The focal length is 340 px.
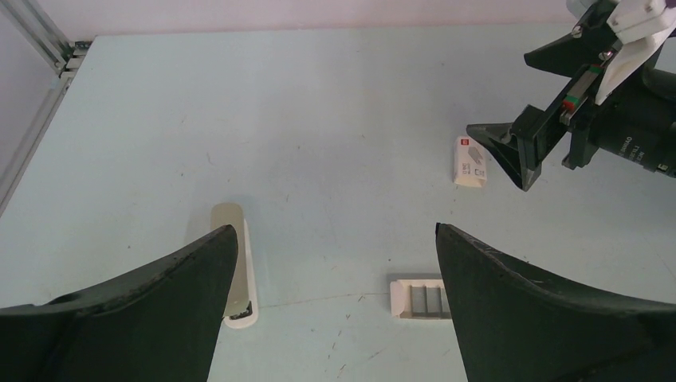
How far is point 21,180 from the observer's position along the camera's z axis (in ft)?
1.234

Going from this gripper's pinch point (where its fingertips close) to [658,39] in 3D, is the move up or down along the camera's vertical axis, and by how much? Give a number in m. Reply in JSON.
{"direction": "up", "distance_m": 0.092}

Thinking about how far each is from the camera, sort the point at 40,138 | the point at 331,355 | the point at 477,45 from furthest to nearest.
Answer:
the point at 477,45
the point at 40,138
the point at 331,355

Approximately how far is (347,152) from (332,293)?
16.0 cm

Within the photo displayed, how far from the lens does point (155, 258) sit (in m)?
0.329

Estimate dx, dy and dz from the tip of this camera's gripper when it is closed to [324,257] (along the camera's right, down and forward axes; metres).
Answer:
(-0.013, 0.045, 0.178)

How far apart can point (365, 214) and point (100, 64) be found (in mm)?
428

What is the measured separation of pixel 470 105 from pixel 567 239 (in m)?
0.190

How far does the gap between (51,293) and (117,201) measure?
0.331 feet

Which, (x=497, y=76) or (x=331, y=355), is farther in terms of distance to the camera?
(x=497, y=76)

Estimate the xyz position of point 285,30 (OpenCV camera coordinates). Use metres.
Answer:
(-0.080, -0.240, 0.506)

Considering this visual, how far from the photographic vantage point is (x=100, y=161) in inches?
15.25

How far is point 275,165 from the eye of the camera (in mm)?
383

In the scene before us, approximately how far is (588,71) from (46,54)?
656mm

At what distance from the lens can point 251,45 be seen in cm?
48.8

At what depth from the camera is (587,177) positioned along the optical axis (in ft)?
1.219

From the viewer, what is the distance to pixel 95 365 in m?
0.064

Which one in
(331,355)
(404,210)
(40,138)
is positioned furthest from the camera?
(40,138)

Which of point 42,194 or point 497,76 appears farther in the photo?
point 497,76

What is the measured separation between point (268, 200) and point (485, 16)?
0.420 m

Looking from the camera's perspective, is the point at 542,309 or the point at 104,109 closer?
the point at 542,309

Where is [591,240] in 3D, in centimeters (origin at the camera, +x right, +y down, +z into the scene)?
(24.8, 4.8, 33.4)

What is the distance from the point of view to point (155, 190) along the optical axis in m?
0.368

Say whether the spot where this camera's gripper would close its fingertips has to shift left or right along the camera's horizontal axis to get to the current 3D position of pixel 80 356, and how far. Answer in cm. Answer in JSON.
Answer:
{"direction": "left", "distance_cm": 4.4}

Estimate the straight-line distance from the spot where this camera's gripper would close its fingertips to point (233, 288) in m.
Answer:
0.144

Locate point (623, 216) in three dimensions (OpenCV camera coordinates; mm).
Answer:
(291, 25, 347)

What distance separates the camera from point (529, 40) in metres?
0.492
